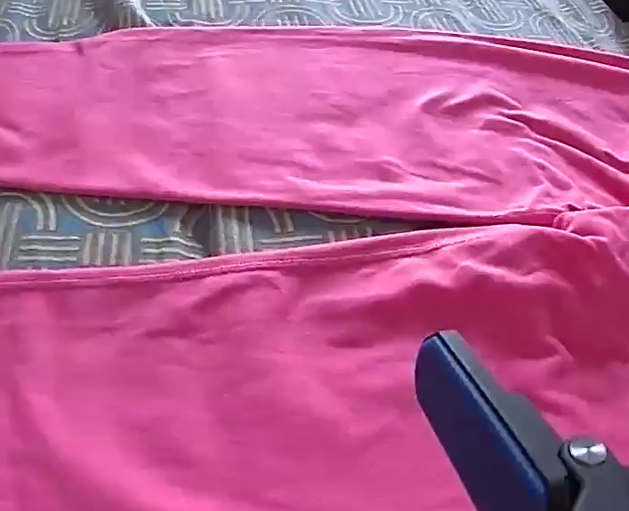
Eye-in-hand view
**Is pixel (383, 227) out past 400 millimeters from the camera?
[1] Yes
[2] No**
2

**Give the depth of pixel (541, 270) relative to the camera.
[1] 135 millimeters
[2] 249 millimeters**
2

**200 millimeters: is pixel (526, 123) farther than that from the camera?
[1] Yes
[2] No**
1

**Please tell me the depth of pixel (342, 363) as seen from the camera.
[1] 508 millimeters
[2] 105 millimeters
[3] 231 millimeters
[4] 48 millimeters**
3

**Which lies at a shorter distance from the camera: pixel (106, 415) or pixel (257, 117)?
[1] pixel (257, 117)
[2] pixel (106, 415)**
2

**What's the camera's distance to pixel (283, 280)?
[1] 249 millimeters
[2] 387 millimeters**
1

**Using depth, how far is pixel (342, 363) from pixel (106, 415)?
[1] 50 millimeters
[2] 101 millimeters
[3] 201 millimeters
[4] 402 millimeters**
2

